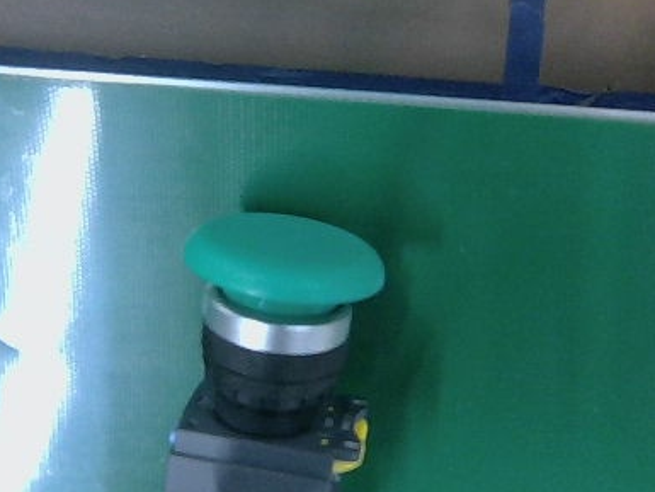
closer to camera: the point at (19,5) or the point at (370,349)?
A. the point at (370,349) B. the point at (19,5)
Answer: A. the point at (370,349)
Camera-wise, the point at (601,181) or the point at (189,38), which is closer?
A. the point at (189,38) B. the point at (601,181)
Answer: B. the point at (601,181)
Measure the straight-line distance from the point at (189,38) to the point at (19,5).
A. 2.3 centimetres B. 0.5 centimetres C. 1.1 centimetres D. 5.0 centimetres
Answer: D. 5.0 centimetres
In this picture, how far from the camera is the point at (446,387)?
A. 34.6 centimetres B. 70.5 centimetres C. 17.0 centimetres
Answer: C. 17.0 centimetres
